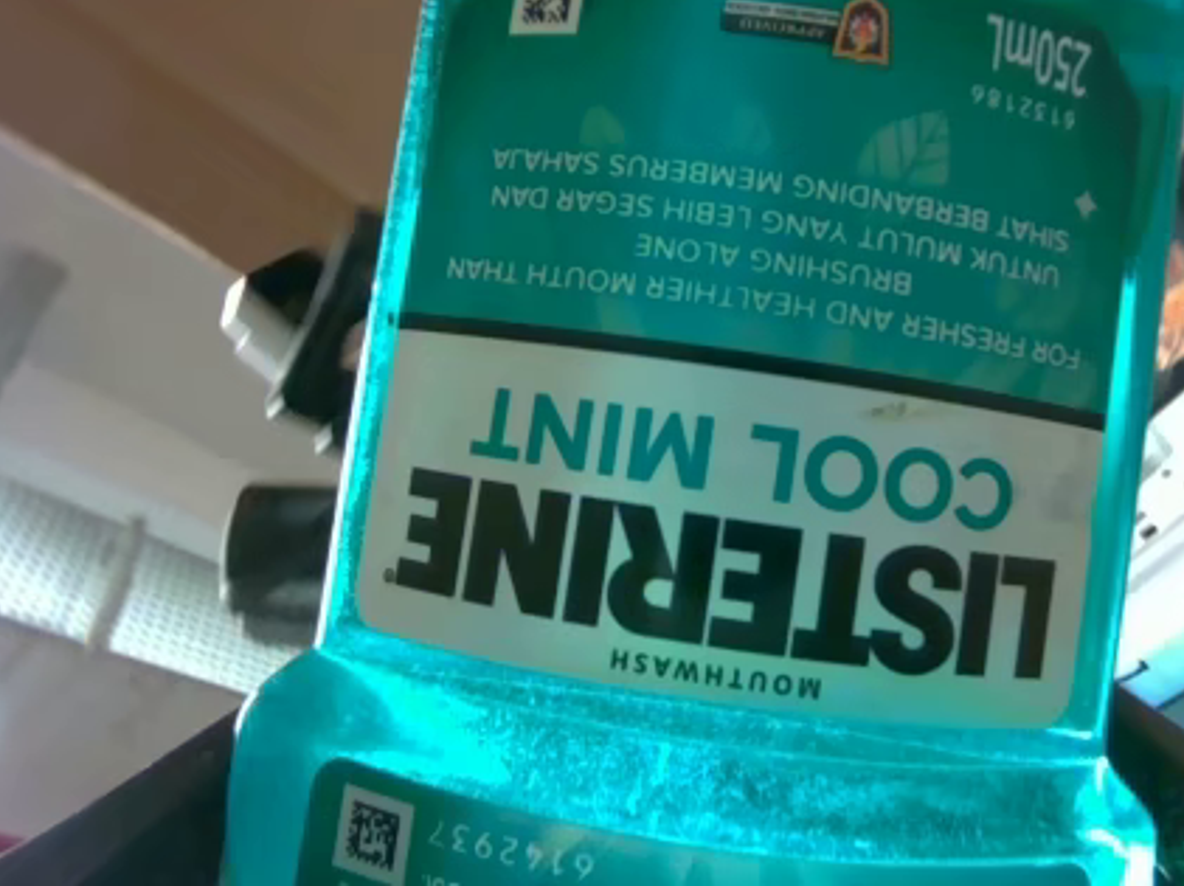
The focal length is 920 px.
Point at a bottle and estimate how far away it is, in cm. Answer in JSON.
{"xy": [710, 659], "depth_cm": 7.2}
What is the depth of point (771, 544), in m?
0.07
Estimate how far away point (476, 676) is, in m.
0.07
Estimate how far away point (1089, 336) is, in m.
0.08
